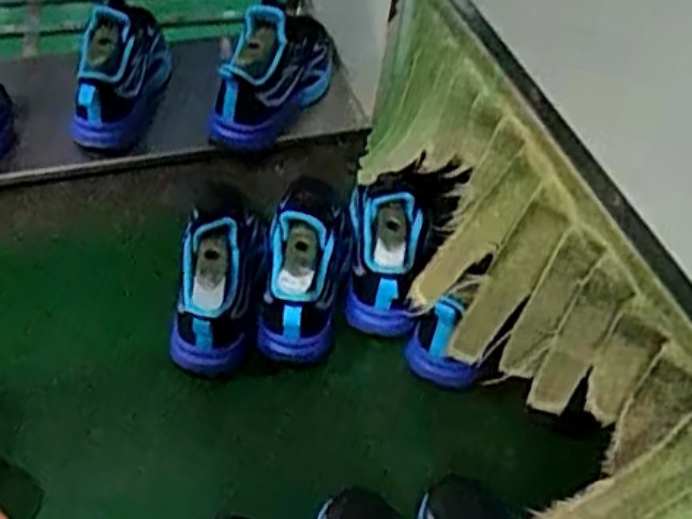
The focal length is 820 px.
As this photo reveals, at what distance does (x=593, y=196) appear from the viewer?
637 mm

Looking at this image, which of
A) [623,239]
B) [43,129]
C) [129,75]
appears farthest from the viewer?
[43,129]

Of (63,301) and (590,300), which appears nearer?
(590,300)

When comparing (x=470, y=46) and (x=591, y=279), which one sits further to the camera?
(x=470, y=46)

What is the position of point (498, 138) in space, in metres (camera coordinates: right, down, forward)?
(0.130, -0.105, 0.733)

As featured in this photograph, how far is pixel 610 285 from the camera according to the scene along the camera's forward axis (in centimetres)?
63.8

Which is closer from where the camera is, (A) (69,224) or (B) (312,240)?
(B) (312,240)

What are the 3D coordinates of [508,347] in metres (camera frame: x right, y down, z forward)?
(0.141, 0.077, 0.744)

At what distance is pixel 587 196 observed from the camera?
64.6 cm

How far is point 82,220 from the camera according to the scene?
88.0 centimetres

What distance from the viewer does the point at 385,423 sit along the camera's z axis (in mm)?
780

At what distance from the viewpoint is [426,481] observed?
0.740 m

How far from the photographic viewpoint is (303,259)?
2.539 ft

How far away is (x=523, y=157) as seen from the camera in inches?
27.63

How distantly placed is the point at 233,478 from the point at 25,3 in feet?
3.256

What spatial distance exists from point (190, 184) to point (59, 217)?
0.499 feet

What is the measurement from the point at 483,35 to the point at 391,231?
0.196 metres

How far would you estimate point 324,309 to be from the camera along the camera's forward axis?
777mm

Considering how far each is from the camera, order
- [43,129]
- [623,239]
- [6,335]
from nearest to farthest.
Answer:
1. [623,239]
2. [6,335]
3. [43,129]

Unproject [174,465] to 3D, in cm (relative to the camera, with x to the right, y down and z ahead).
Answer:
(-17.9, 21.7, 83.9)

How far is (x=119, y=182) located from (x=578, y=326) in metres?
0.516

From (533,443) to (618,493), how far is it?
0.139 m

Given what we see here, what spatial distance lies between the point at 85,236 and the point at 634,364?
56.2 cm
